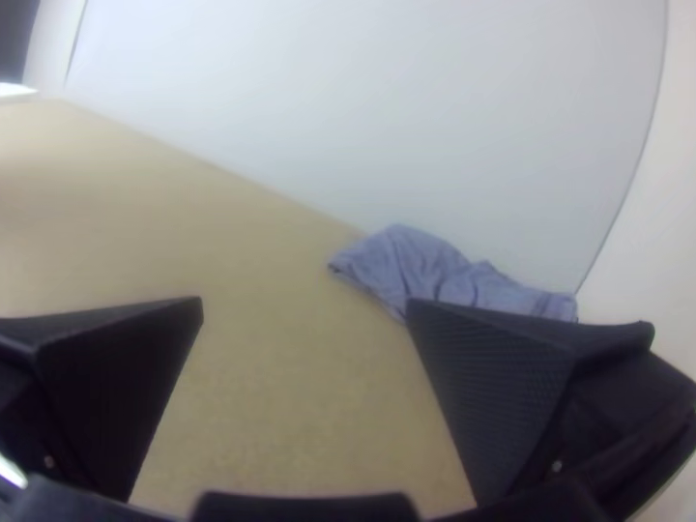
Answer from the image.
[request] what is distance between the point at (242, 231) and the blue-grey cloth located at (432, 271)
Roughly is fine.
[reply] 25 cm
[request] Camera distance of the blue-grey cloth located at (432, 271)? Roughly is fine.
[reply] 41 cm
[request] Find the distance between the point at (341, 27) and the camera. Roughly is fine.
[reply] 60 cm
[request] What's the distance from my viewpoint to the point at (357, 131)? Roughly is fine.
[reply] 69 cm
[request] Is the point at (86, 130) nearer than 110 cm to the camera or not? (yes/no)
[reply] yes
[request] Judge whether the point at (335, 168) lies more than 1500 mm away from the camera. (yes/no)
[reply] no
